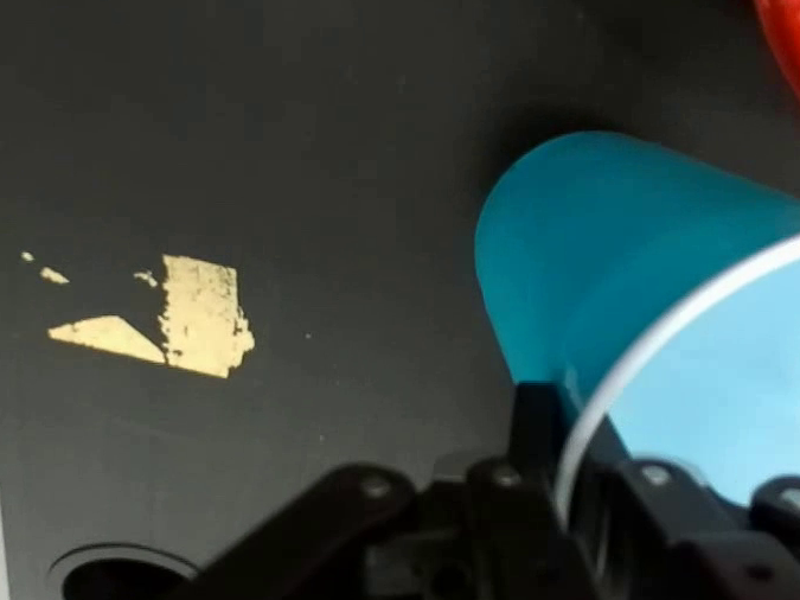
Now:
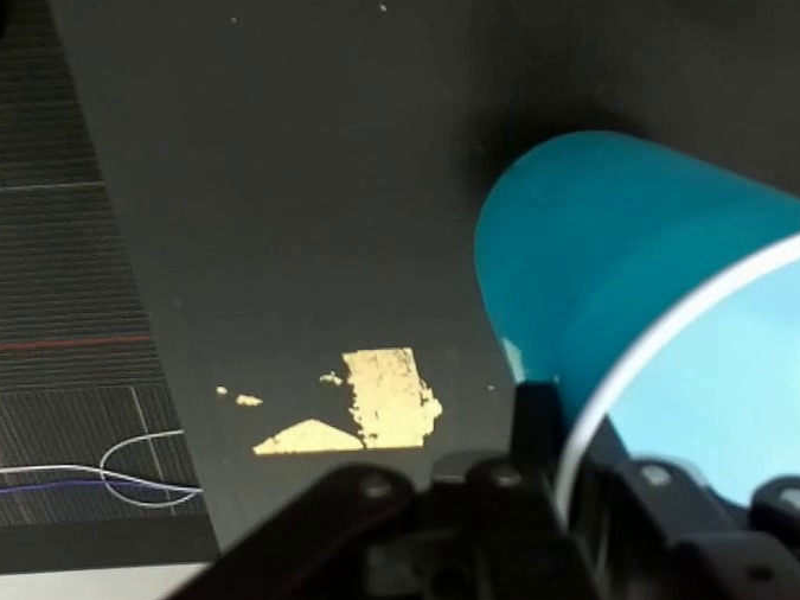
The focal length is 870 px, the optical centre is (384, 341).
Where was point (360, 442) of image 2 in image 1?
[163, 356]
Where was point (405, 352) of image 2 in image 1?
[229, 273]
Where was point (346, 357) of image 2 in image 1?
[167, 259]
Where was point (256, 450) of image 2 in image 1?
[51, 332]
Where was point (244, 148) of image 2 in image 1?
[105, 0]
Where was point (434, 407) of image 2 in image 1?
[246, 339]
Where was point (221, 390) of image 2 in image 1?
[26, 256]
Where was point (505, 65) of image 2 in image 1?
[393, 0]
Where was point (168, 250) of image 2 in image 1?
[0, 86]
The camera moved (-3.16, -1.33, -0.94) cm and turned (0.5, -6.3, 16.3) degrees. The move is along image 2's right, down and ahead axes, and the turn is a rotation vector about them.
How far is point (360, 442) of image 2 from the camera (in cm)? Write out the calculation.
Same point in image 1: (163, 356)
Lens distortion: small
With the camera's turn undone = (163, 356) rotated by (-0.5, 6.3, -16.3) degrees = (275, 410)
Shift in x = 275 - 360 = -85 px
Pixels from centre = 275 - 384 = -109 px
Depth = (focal length * move right - pixels from centre * move ahead) / shift = (870 * (-3.16) - (-109) * (-0.94)) / (-85) = (-2749.2 - 102.46) / (-85) = -2851.66 / (-85) = 33.5 cm
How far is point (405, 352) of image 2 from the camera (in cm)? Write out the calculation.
Same point in image 1: (229, 273)
Lens distortion: small
With the camera's turn undone = (229, 273) rotated by (-0.5, 6.3, -16.3) degrees = (313, 314)
Shift in x = 313 - 405 = -92 px
Pixels from centre = 313 - 384 = -71 px
Depth = (focal length * move right - pixels from centre * move ahead) / shift = (870 * (-3.16) - (-71) * (-0.94)) / (-92) = (-2749.2 - 66.74) / (-92) = -2815.94 / (-92) = 30.6 cm
